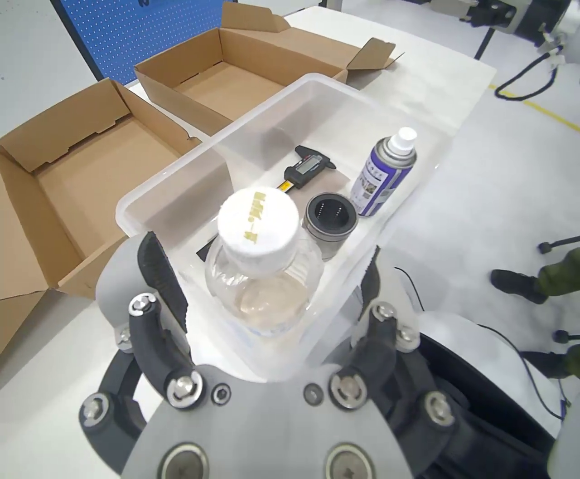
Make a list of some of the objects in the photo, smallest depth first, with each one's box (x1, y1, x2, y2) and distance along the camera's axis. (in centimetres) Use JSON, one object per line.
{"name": "metal cylindrical bearing", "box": [303, 193, 358, 260], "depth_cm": 23.3}
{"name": "translucent plastic bin", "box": [116, 74, 450, 380], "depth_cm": 23.8}
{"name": "brown cardboard box", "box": [0, 79, 200, 352], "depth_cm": 34.3}
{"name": "brown cardboard box", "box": [135, 2, 395, 135], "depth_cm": 45.7}

